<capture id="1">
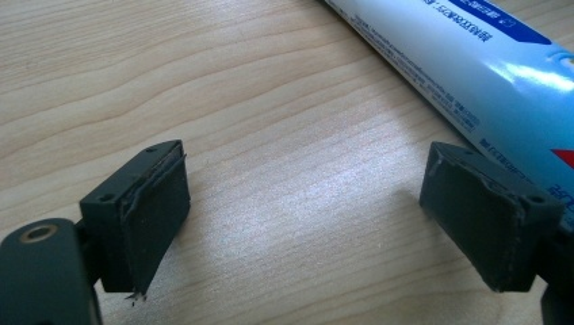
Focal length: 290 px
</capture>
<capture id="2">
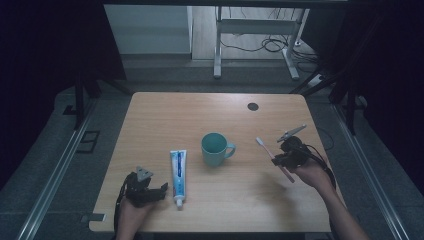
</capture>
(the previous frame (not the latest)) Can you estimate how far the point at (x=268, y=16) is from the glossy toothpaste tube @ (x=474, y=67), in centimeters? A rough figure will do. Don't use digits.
Nine centimetres.
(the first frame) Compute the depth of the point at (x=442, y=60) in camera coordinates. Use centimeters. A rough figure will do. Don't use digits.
Ten centimetres.
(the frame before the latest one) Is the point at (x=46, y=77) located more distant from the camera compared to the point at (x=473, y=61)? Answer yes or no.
Yes.
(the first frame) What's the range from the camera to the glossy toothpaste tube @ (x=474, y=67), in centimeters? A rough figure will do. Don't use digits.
Ten centimetres.
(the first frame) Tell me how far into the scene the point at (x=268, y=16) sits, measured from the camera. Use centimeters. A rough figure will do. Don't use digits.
Fourteen centimetres.
